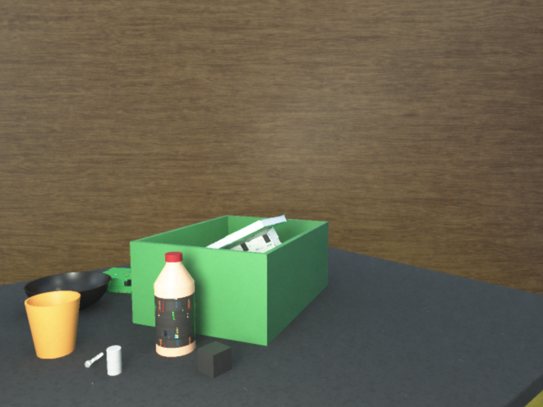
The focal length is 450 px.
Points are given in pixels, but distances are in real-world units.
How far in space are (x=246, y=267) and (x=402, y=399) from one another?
338mm

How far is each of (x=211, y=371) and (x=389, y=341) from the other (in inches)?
13.28

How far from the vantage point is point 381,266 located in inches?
54.00

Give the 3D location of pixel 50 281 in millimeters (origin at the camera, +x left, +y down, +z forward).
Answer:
(518, 183, 1081)

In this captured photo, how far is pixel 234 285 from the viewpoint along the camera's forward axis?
32.80 inches

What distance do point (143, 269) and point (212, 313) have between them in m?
0.171

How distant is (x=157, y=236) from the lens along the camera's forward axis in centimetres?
98.0

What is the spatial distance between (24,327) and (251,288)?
0.476m

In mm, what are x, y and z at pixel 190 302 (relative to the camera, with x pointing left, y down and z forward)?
(140, 173, 792)

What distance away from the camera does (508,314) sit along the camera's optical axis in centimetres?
95.9

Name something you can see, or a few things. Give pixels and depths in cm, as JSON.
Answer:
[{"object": "cylinder", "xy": [114, 360], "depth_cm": 71.8}, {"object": "book", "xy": [248, 231], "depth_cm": 93.7}, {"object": "bottle", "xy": [174, 308], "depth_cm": 77.4}, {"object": "bowl", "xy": [72, 285], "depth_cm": 110.2}]

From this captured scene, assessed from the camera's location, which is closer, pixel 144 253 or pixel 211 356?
pixel 211 356

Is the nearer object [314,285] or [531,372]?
[531,372]

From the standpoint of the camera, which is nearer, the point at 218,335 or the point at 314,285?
the point at 218,335

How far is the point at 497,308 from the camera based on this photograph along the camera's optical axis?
0.995 m

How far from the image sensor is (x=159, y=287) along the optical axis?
77.4cm

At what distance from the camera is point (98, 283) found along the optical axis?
1.098m

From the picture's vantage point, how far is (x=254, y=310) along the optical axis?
0.823 m
